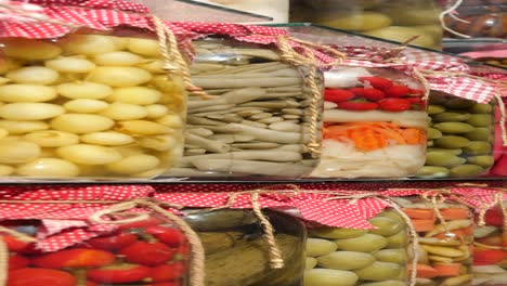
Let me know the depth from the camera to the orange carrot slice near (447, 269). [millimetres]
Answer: Around 1371mm.
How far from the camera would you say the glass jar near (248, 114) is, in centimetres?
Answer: The glass jar near (248, 114) sits about 119.7cm away.
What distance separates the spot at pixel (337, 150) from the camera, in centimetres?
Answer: Roughly 130.1cm from the viewpoint.
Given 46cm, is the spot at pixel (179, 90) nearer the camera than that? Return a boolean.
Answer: false
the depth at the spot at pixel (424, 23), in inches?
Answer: It's about 56.9in away.
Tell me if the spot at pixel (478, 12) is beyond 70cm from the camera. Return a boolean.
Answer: true
